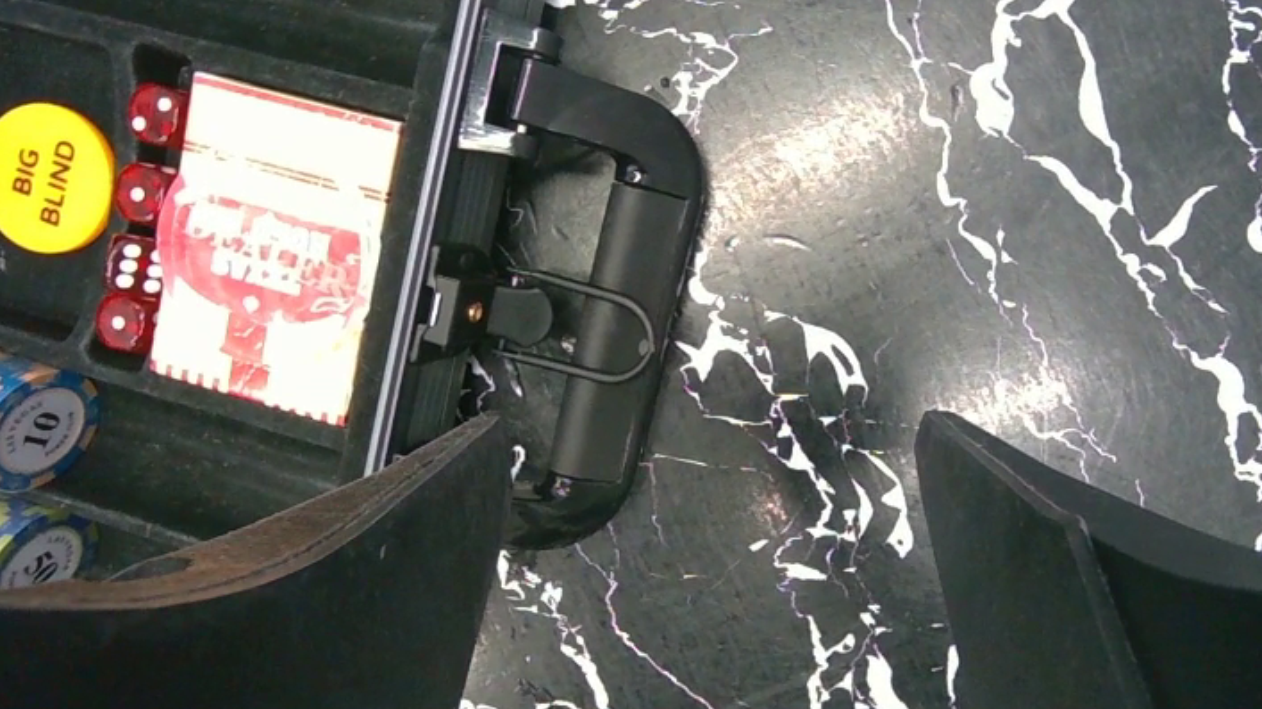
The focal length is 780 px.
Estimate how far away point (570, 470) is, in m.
0.229
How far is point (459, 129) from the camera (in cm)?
19.8
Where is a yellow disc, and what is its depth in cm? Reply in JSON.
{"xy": [43, 152], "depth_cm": 25.1}
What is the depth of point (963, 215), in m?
0.231
